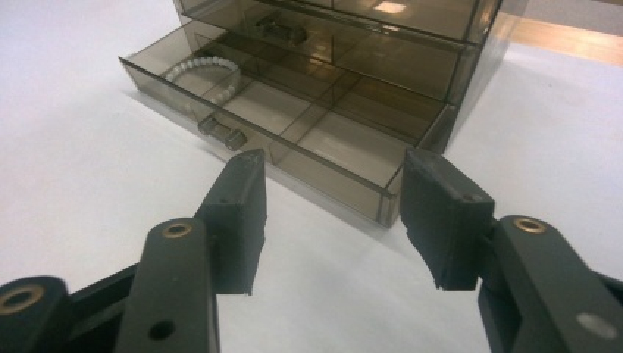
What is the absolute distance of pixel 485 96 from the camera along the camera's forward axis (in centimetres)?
23.2

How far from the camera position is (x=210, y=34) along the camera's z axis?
0.257 metres

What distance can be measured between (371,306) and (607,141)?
184mm

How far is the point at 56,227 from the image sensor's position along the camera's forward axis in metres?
0.180

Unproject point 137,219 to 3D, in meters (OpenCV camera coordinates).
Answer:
(-0.098, 0.024, 0.180)

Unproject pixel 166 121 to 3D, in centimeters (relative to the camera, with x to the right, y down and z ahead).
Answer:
(-10.6, -4.1, 23.5)

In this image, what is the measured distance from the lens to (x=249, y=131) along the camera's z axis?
7.32 inches

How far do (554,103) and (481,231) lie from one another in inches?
8.19

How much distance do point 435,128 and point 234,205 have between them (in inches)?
5.37

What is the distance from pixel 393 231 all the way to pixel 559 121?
0.146 m

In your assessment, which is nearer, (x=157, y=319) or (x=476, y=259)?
(x=157, y=319)

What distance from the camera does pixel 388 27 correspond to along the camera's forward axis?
6.36 inches

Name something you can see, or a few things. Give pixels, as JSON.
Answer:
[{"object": "drawer", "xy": [294, 140]}]

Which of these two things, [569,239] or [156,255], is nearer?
[156,255]

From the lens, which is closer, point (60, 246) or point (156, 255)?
point (156, 255)

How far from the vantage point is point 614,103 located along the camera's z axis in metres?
0.219

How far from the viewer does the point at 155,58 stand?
253 millimetres

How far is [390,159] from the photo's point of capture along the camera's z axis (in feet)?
0.653
